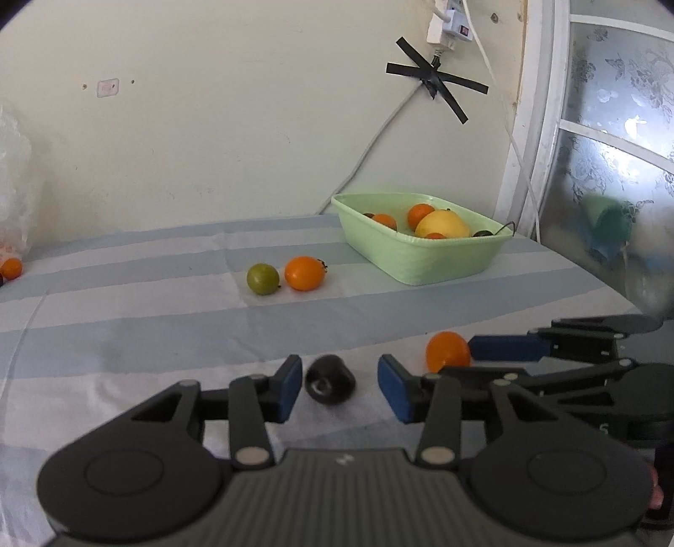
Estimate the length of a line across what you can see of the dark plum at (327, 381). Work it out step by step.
True size ≈ 2.6 cm
Edges: (309, 395), (347, 367)
Apparent size = √((347 − 309)² + (395 − 367)²) = 47 px
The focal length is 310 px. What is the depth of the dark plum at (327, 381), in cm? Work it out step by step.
Distance = focal length × true size / apparent size = 310 × 2.6 / 47 = 17.1 cm
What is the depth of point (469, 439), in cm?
15.1
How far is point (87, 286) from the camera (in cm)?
23.6
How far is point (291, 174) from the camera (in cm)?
44.9
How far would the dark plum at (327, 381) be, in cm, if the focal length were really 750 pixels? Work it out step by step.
Distance = focal length × true size / apparent size = 750 × 2.6 / 47 = 41.5 cm
